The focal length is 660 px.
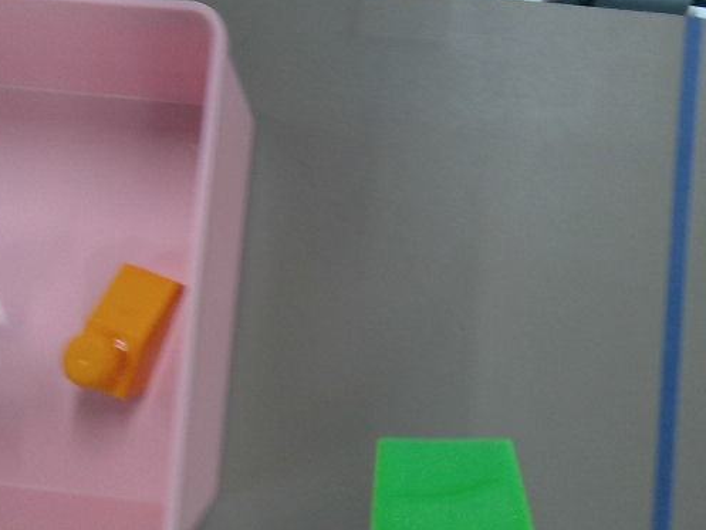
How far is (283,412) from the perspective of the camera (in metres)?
0.36

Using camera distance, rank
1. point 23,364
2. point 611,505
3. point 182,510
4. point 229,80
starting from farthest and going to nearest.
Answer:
point 23,364 → point 611,505 → point 229,80 → point 182,510

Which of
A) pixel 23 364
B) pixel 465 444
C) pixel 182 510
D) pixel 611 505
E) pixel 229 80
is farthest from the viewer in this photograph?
pixel 23 364

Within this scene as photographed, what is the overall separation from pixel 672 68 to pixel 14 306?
394mm

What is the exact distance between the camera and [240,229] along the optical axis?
1.192 ft

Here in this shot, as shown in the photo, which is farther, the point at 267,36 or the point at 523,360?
the point at 267,36

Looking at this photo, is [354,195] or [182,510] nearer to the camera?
[182,510]

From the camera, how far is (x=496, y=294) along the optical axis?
0.36 metres

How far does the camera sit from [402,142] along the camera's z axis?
374 mm

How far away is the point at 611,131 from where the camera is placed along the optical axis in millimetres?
367

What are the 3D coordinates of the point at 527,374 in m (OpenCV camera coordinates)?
(0.096, 0.060, 0.354)

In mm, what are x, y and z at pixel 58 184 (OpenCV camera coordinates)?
(-166, -46, 382)

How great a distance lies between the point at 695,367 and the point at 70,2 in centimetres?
35.4

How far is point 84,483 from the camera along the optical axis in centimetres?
36.3

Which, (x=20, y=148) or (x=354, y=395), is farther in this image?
(x=20, y=148)

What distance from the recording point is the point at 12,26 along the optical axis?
31.6cm

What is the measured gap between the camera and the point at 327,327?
36.4 cm

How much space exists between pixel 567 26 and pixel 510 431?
0.23 meters

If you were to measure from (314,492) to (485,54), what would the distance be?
0.864ft

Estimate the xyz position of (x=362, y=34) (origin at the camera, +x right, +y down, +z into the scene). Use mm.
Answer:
(6, -133, 383)

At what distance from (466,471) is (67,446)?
29.1 cm

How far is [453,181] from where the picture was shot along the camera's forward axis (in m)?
0.37

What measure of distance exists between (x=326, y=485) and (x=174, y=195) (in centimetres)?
18.2
